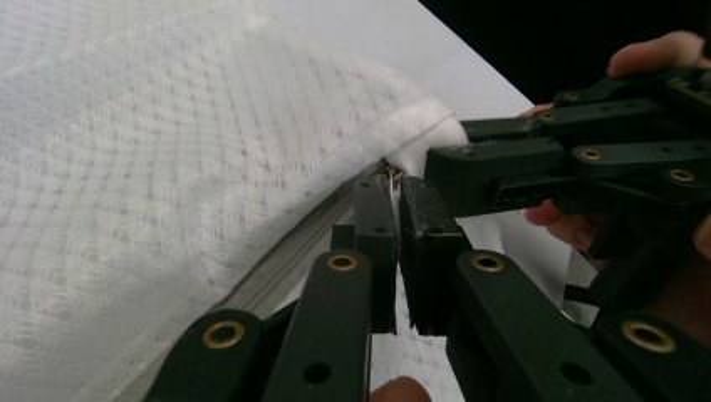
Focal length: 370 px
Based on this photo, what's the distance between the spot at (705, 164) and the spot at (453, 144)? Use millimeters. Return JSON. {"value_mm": 76}
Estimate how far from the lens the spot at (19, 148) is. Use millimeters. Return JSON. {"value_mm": 116}
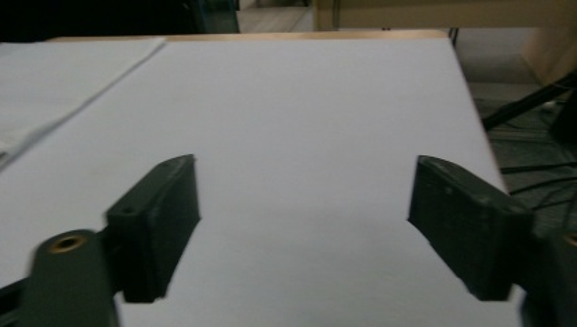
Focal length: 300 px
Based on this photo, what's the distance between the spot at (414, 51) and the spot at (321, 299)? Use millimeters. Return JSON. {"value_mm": 313}
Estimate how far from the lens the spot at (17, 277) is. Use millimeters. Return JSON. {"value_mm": 173}
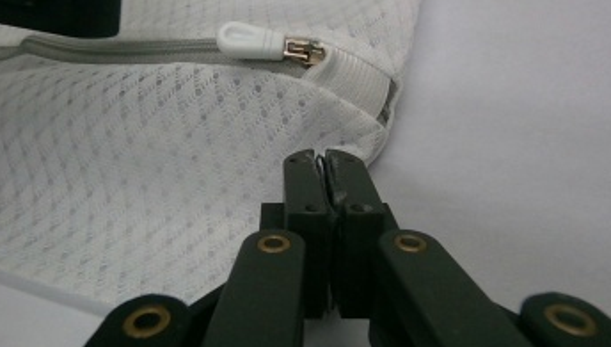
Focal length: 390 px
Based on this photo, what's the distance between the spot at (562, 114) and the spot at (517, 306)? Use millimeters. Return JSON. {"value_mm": 60}
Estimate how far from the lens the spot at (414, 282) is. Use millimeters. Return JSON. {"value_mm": 60}
